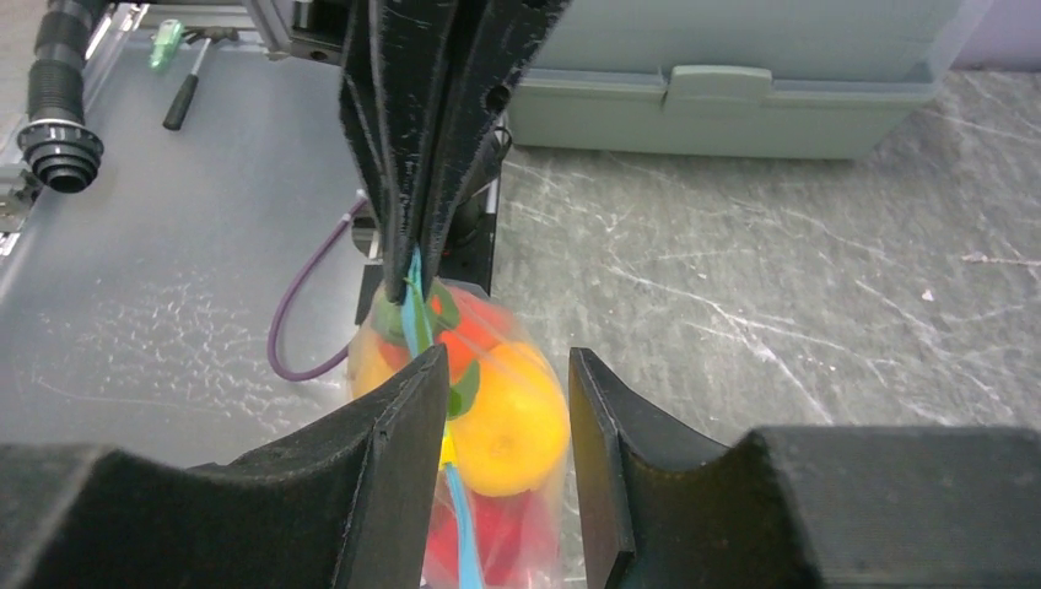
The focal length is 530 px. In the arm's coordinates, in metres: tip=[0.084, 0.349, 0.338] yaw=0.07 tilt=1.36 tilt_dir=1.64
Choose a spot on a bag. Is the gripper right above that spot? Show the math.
Bag: pixel (507, 430)
Where the gripper would land: (521, 457)
Gap right in the image ≈ -0.007 m
Gap up in the image ≈ 0.012 m
Image right, in the arm's axes = (cos(yaw), sin(yaw)) = (cos(0.07), sin(0.07)) = (0.998, 0.070)
Image up, in the arm's axes = (-sin(yaw), cos(yaw)) = (-0.070, 0.998)
Move = gap right * image right + gap up * image up = -0.007 * (0.998, 0.070) + 0.012 * (-0.070, 0.998) = (-0.008, 0.011) m
Goal = tip + move = (0.084, 0.349) + (-0.008, 0.011) = (0.076, 0.360) m
Distance to move = sqrt((-0.008)^2 + 0.011^2) = 0.014 m
Lined up (within 0.02 m)? 0.014 < 0.02, so yes
